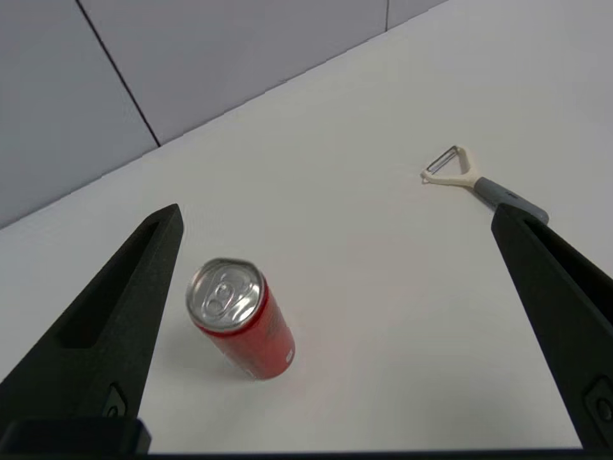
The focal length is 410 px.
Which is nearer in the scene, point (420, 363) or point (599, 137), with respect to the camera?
point (420, 363)

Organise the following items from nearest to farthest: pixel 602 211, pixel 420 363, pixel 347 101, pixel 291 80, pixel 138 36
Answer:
pixel 420 363
pixel 602 211
pixel 138 36
pixel 347 101
pixel 291 80

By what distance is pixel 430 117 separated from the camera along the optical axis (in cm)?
55.1

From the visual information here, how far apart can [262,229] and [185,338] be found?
146 mm

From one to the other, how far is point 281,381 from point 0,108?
413 mm

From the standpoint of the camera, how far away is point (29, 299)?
1.559 feet

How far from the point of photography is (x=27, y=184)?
0.519m

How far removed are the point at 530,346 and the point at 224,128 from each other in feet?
1.522

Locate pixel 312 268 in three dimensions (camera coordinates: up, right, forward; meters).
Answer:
(-0.042, 0.007, 0.445)

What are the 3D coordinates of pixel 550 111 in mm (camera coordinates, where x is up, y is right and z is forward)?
(153, 315, 526)

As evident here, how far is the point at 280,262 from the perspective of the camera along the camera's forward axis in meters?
0.455

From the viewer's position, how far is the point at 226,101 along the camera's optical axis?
598mm

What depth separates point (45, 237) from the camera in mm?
524

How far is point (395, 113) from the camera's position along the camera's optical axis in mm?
564

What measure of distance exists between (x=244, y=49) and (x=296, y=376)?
1.389 ft

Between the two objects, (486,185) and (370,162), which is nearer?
(486,185)

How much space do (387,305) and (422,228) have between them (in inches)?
3.94

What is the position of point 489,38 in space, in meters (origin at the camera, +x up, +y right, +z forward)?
(0.297, 0.283, 0.632)

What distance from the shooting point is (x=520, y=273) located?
4.14 inches

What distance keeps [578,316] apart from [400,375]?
0.311 metres

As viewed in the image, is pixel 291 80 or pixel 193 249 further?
pixel 291 80

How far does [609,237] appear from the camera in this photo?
0.414m

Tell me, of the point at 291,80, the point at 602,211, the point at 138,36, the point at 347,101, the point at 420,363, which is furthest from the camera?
the point at 291,80
